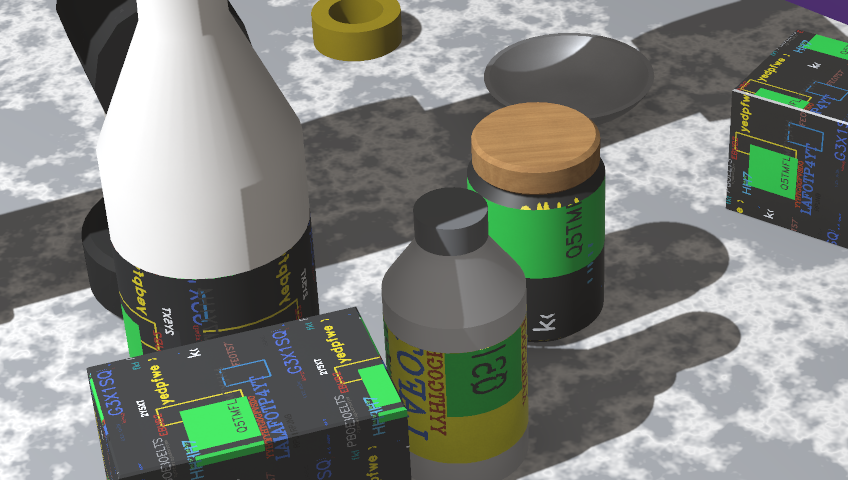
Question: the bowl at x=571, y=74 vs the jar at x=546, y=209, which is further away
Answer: The bowl

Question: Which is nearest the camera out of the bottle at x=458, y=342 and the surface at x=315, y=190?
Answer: The bottle at x=458, y=342

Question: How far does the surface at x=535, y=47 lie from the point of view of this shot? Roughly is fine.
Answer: 111 centimetres

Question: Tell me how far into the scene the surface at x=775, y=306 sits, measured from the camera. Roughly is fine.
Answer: 94 centimetres

